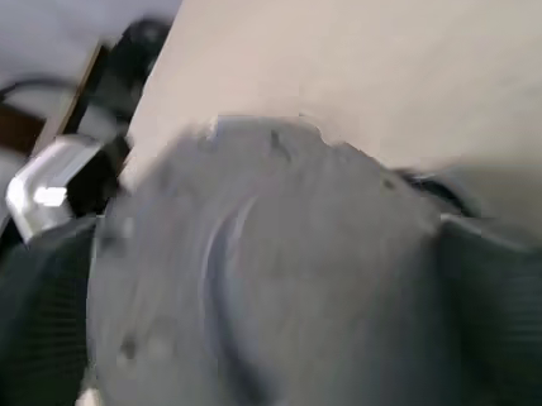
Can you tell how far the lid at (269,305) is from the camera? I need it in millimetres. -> approx. 80 mm
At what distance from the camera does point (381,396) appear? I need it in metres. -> approx. 0.082 m
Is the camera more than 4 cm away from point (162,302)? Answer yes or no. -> yes
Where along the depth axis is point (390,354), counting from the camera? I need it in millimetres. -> approx. 84 mm
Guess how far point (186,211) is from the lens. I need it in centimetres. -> approx. 8.9 cm
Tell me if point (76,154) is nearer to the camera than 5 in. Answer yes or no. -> no
